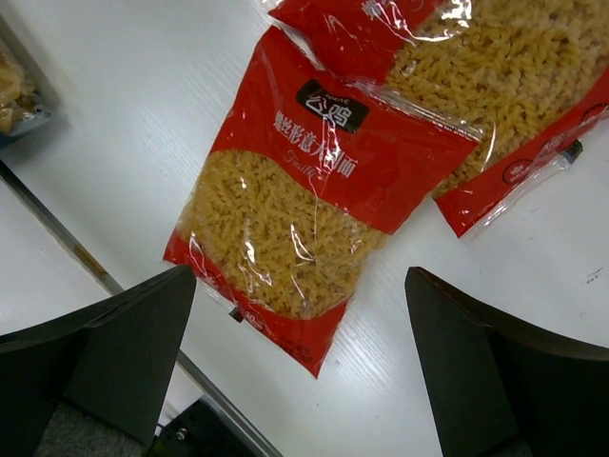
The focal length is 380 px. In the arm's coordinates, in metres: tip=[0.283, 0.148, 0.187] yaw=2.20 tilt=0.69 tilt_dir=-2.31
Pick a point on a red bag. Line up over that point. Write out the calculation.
Red bag: pixel (318, 168)
Going straight down, the gripper lands at: (334, 219)
Offset right in the picture ≈ -0.011 m
Offset up in the picture ≈ 0.036 m
Picture right, in the arm's axes = (cos(yaw), sin(yaw)) = (cos(2.20), sin(2.20)) = (-0.589, 0.808)
Picture up, in the arm's axes = (-sin(yaw), cos(yaw)) = (-0.808, -0.589)
Move = offset right * picture right + offset up * picture up = -0.011 * (-0.589, 0.808) + 0.036 * (-0.808, -0.589) = (-0.023, -0.030) m
New position = tip + move = (0.283, 0.148) + (-0.023, -0.030) = (0.260, 0.118) m
Length of the move = sqrt((-0.023)^2 + (-0.030)^2) = 0.038 m
Lined up already (within 0.02 m)? 0.038 >= 0.02, so no
